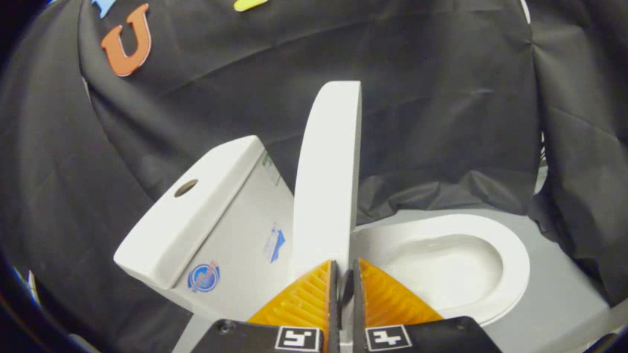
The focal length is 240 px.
What distance is the surface at (432, 205) from the camera at? 109.9 centimeters
Tell me the distance from the viewpoint to the surface at (488, 189). 91.7 centimeters
Between the surface at (543, 220) and the surface at (145, 133), which is further from where the shot was taken? the surface at (145, 133)
i need the depth for the surface at (182, 276) 22.4 centimeters
How far is the surface at (444, 202) from where the picture was taken? 106.4 centimeters
Can you tell how far the surface at (489, 51) is from the camera? 58.0 centimeters
